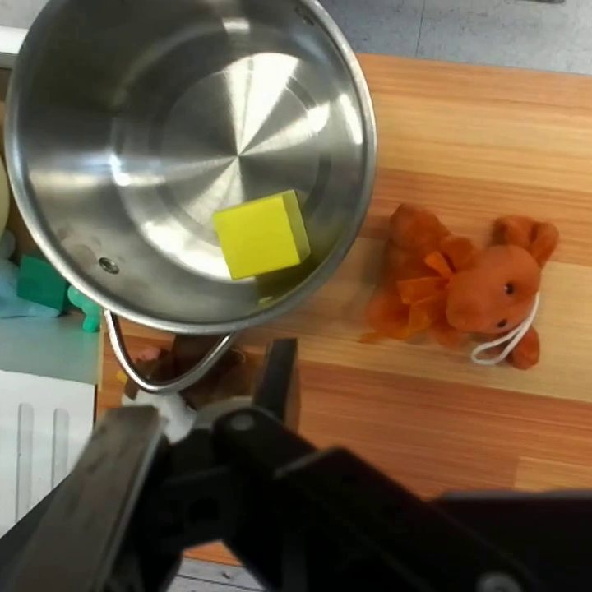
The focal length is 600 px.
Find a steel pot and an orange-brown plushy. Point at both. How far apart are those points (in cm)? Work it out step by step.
Steel pot: at (171, 124), depth ≈ 27.1 cm
Orange-brown plushy: at (483, 287), depth ≈ 24.7 cm
Gap across the image ≈ 15.4 cm
Depth gap = 27.1 − 24.7 = 2.4 cm
Distance = √(gap across the image² + depth gap²) = √(15.4² + 2.4²) = 15.6 cm
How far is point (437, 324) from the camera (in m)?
0.266
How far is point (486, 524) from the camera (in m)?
0.086
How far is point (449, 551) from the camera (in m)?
0.073
